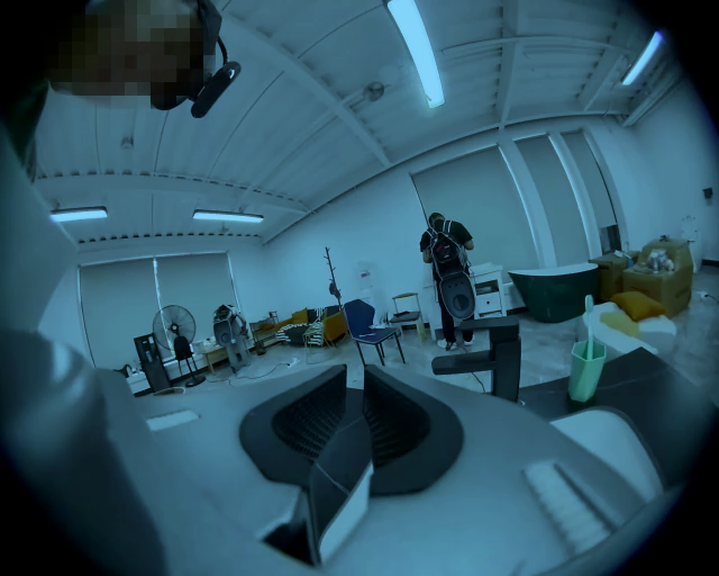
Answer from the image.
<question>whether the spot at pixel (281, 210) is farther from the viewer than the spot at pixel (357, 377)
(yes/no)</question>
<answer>Yes</answer>
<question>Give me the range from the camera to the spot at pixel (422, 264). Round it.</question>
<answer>2.5 meters, roughly.</answer>
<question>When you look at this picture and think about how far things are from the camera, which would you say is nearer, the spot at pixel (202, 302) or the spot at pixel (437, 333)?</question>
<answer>The closer one is the spot at pixel (437, 333).</answer>
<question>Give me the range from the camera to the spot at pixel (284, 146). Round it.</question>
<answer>Roughly 1.7 meters from the viewpoint.</answer>
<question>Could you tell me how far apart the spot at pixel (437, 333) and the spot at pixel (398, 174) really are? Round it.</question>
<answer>Best guess: 2.5 meters.</answer>
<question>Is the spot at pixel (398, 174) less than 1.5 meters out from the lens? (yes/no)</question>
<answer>No</answer>
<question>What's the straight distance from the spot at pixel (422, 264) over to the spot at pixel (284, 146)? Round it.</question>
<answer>Roughly 2.5 meters in a straight line.</answer>
